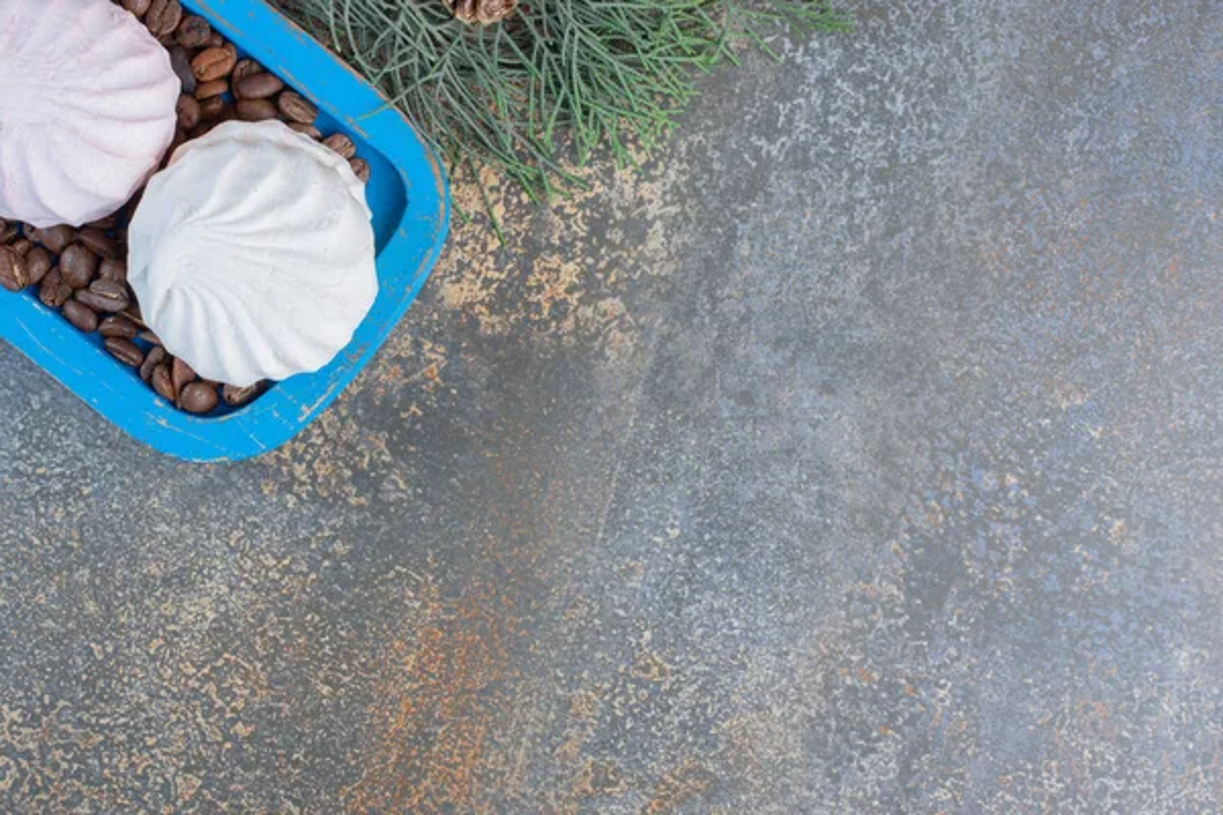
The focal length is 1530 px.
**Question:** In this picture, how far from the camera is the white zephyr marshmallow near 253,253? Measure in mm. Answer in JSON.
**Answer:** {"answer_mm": 327}

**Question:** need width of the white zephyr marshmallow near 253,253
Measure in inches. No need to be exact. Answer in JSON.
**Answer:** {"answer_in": 2}

